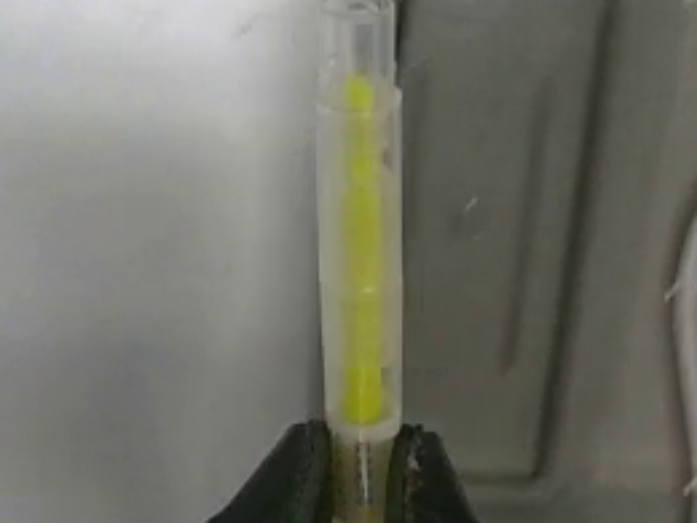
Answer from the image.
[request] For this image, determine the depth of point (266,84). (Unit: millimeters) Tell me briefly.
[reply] Point (266,84) has a depth from the camera of 253 millimetres.
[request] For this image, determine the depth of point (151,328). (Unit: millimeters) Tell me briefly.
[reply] Point (151,328) has a depth from the camera of 259 millimetres.
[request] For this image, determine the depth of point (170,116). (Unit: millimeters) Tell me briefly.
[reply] Point (170,116) has a depth from the camera of 250 millimetres.
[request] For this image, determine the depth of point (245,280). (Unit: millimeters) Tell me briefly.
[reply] Point (245,280) has a depth from the camera of 261 millimetres.
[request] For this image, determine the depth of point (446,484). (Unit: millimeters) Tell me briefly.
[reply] Point (446,484) has a depth from the camera of 118 millimetres.
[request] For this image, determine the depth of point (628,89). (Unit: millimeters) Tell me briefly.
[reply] Point (628,89) has a depth from the camera of 270 millimetres.
